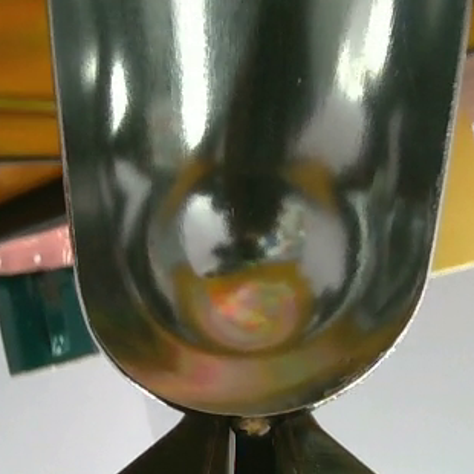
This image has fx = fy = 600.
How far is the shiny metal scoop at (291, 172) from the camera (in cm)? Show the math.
True span: about 6.0 cm
Edges: (64, 172), (444, 172)
Span in the image = 444 - 64 = 380 px
Distance = focal length * true span / span in the image = 600 * 6.0 / 380 = 9.5 cm
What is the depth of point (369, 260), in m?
0.098
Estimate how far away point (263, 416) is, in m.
0.100
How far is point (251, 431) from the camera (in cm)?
10.0
